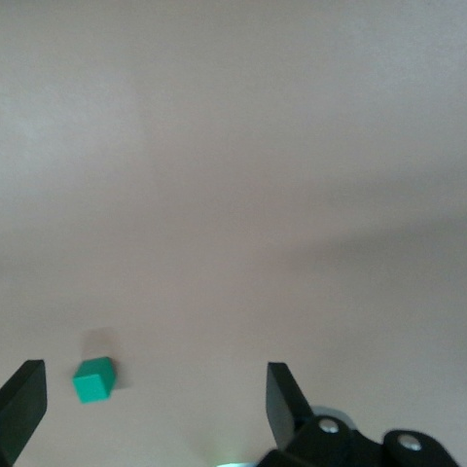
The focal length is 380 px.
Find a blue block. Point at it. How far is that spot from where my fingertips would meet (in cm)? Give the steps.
Where the fingertips would meet: pixel (160, 372), depth ≈ 16.4 cm
Blue block: pixel (95, 377), depth ≈ 59.6 cm
Forward = object depth − fingertip depth = 59.6 − 16.4 = 43.2 cm
Right of the fingertips ≈ -13.1 cm
Down from the fingertips ≈ 16.6 cm
Total distance = √(forward² + right² + down²) = √(43.2² + (-13.1)² + 16.6²) = 48.1 cm
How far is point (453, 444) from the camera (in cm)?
63.1
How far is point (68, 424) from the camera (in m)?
0.68
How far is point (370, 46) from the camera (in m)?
0.48
